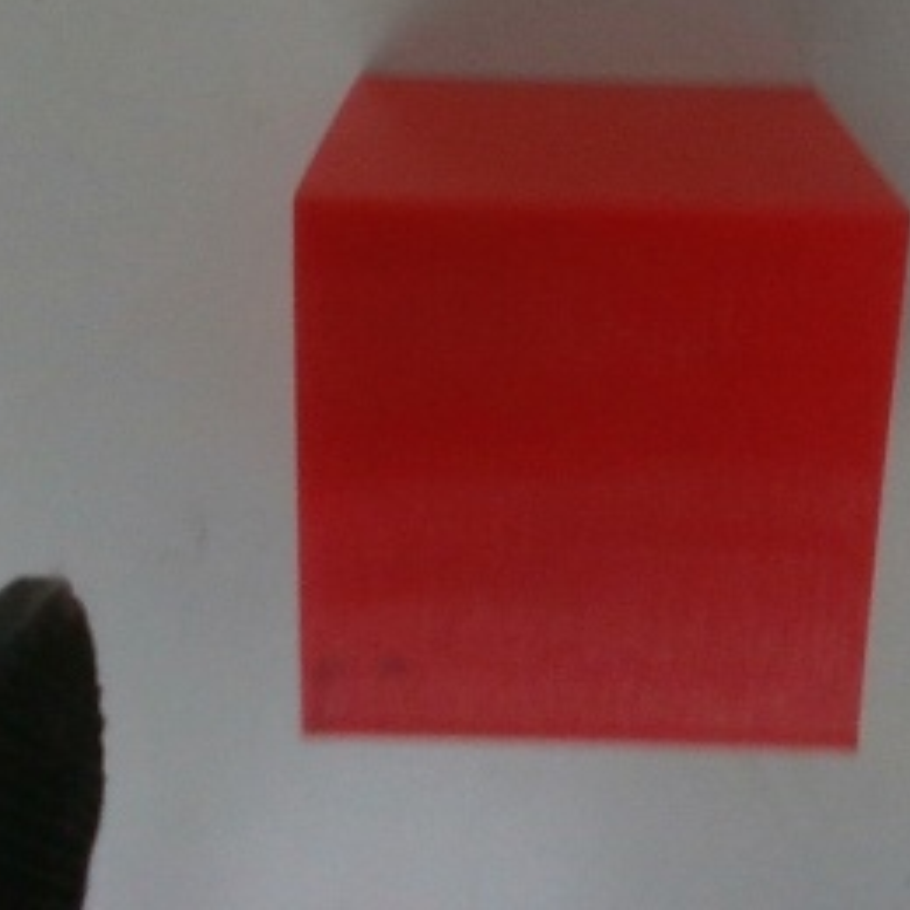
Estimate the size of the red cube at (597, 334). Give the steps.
Actual size ≈ 6.4 cm
Opposite edges: (584, 736), (606, 85)
Size in the image = √((606 − 584)² + (736 − 85)²) = 651 px
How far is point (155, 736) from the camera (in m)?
0.196
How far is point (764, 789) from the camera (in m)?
0.196
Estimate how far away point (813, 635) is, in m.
0.135
